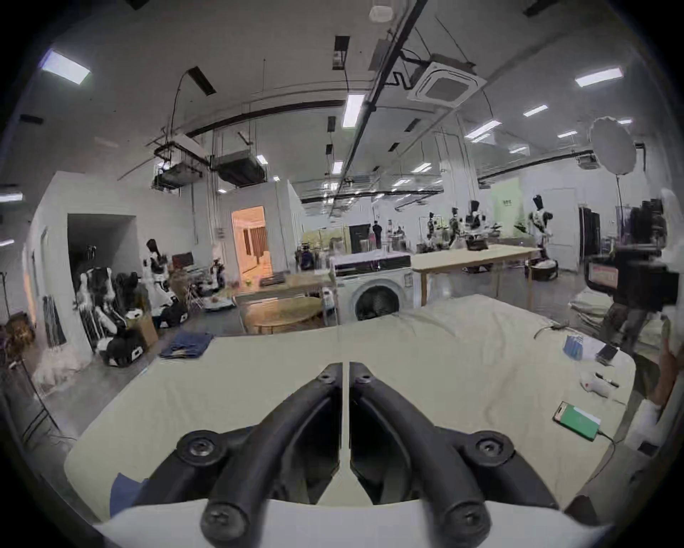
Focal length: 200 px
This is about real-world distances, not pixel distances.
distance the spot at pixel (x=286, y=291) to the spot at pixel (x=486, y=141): 9.21 m
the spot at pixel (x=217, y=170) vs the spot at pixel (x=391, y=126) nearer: The spot at pixel (x=217, y=170)
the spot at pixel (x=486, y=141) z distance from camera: 5.60 m
